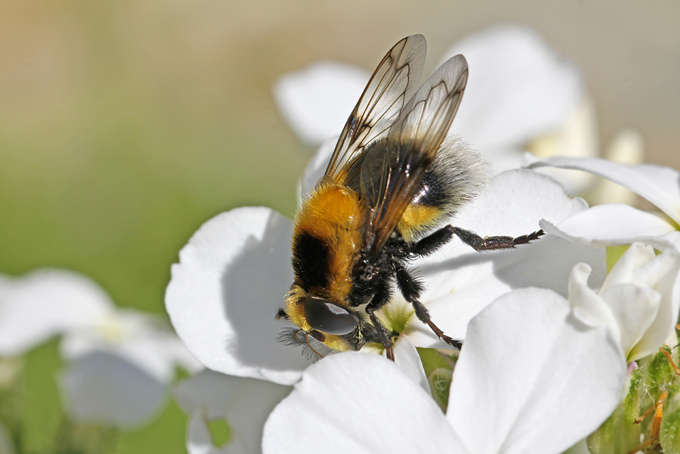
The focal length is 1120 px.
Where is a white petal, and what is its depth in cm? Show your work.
Position in the image: (507, 267)
Endpoints: (406, 330), (574, 198)
Size in pixels = sqrt((574 - 406)^2 + (330 - 198)^2) = 214 px
Physical size ≈ 1.2 cm
Depth = focal length * physical size / size in pixels = 1120 * 1.2 / 214 = 6.3 cm
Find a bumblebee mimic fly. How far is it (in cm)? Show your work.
Position in the image: (385, 206)
Endpoints: (322, 353), (455, 56)
Size in pixels = sqrt((455 - 322)^2 + (353 - 56)^2) = 325 px
Physical size ≈ 1.8 cm
Depth = focal length * physical size / size in pixels = 1120 * 1.8 / 325 = 6.2 cm
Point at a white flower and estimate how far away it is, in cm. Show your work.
Position in the image: (454, 277)
Endpoints: (168, 311), (600, 250)
Size in pixels = sqrt((600 - 168)^2 + (311 - 250)^2) = 436 px
Physical size ≈ 2.5 cm
Depth = focal length * physical size / size in pixels = 1120 * 2.5 / 436 = 6.4 cm
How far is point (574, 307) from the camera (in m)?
0.053
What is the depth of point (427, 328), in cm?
6.2
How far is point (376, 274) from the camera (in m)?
0.062
